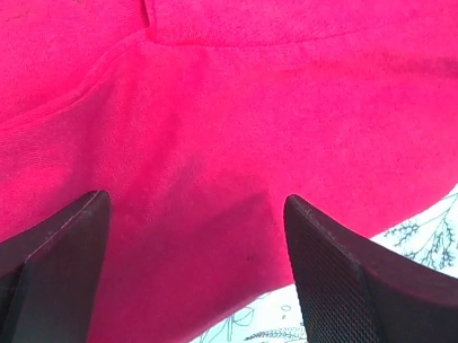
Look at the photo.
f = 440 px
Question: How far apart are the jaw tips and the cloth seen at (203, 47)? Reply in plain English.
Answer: Close to 5.3 centimetres.

